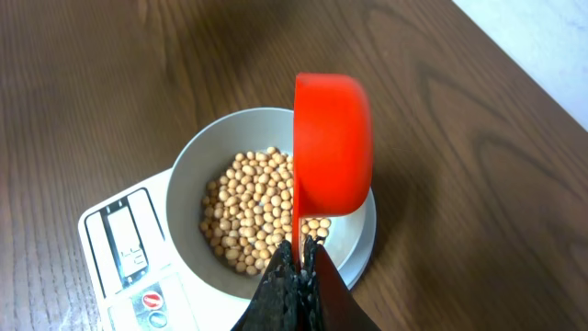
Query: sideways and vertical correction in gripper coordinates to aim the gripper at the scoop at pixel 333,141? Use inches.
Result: Right by 0.6 in / up by 1.4 in
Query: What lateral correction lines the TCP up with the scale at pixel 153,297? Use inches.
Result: Left by 3.9 in
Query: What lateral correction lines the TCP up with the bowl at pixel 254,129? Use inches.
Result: Left by 1.1 in
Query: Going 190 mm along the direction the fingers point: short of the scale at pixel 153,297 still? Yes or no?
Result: No
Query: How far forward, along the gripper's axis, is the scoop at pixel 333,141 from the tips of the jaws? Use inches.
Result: ~1.1 in
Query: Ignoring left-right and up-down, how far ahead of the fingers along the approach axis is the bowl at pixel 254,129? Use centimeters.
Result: ~13.0 cm
